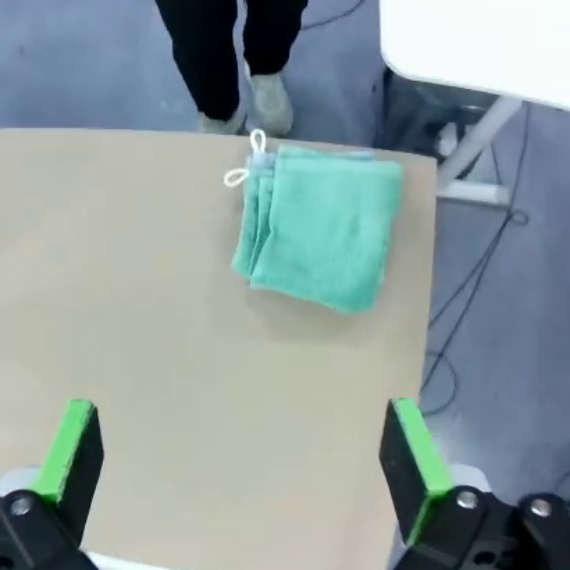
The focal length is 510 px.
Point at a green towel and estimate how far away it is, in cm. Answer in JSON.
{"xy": [319, 212], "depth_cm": 59.6}
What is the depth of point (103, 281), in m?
0.68
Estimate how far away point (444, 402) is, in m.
1.43
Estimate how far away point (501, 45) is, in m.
0.64
